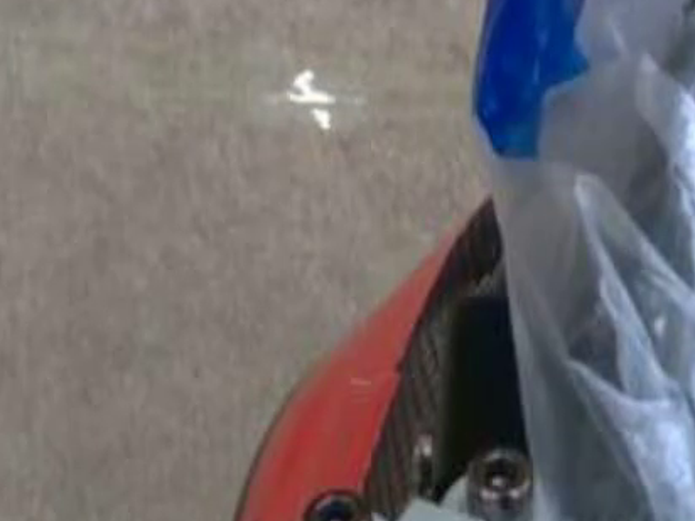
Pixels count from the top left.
The spot at (x=193, y=462) has a depth from the camera of 453 mm.
The distance between the lens and the spot at (x=272, y=26) is 544 mm.
The spot at (x=71, y=172) lies at a distance from the spot at (x=100, y=392) of about 94 mm.
The distance between the lens and the spot at (x=85, y=390) is 450 mm.
The camera sees the spot at (x=71, y=172) at a depth of 481 mm.
The estimated depth of the spot at (x=91, y=270) from the camera is 469 mm.
From where the picture was taken, the spot at (x=32, y=29) is about 500 mm away.
